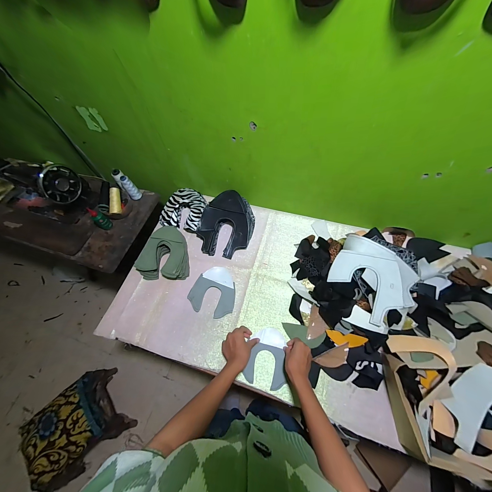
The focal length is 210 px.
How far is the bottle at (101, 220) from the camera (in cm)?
81.5
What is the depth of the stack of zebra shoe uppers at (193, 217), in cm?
81.9
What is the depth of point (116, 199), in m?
0.834
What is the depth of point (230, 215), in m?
0.721
